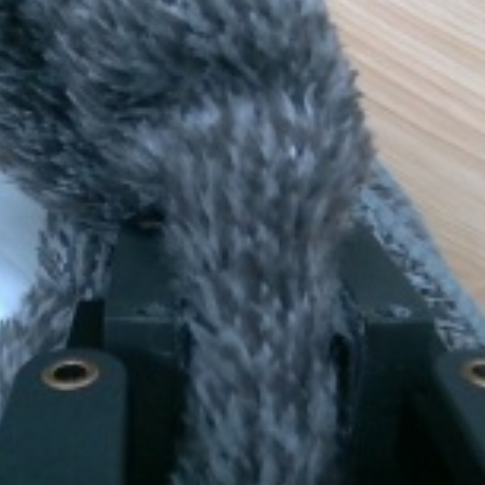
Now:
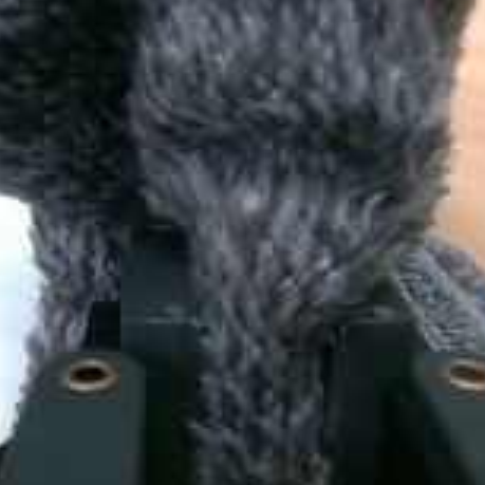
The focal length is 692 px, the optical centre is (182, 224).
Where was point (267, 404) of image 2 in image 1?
moved
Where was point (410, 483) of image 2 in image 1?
on the gripper
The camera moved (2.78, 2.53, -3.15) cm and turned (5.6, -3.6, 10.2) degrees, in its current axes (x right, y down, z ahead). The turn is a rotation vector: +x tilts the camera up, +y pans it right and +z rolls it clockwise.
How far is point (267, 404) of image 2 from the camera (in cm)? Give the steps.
Same point in image 1: it moved, so can't triangulate
Depth ≈ 7.4 cm
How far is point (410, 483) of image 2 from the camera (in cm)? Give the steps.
Same point in image 1: it moves with the camera, so can't triangulate
Depth ≈ 7.1 cm
